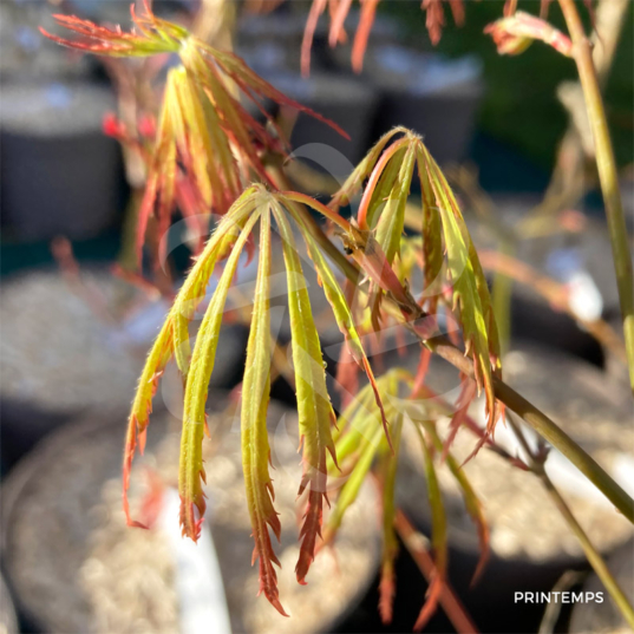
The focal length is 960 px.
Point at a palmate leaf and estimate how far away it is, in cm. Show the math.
Position in the image: (255, 373)
Edge pixels: (255, 185), (269, 600)
Size in pixels = √((269 - 255)² + (600 - 185)²) = 415 px
Real size ≈ 5.5 cm
Depth = focal length · real size / size in pixels = 960 · 5.5 / 415 = 12.7 cm
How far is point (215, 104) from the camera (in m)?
0.149
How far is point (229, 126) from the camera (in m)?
0.148
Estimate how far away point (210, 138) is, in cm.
15.0
